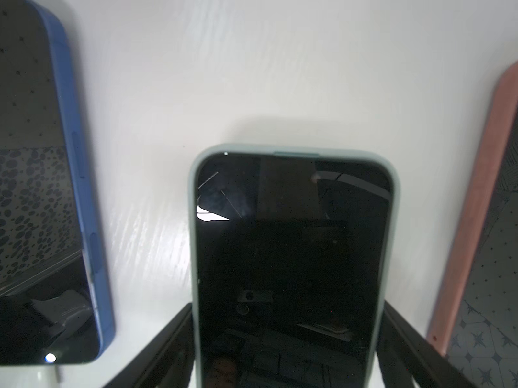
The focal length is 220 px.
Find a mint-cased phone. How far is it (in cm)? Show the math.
Position in the image: (292, 262)
Edge pixels: (192, 266), (383, 272)
Size in the image = sqrt((383 - 192)^2 + (272 - 266)^2) = 191 px
Actual size ≈ 7.2 cm
Depth = focal length * actual size / size in the image = 220 * 7.2 / 191 = 8.3 cm
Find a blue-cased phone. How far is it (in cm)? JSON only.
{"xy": [77, 201], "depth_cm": 9.2}
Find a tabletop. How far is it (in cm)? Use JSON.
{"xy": [279, 84], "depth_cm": 9.4}
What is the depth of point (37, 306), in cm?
9.9
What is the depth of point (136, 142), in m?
0.10
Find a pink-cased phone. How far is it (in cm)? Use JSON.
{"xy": [480, 219], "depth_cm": 9.6}
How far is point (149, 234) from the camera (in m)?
0.10
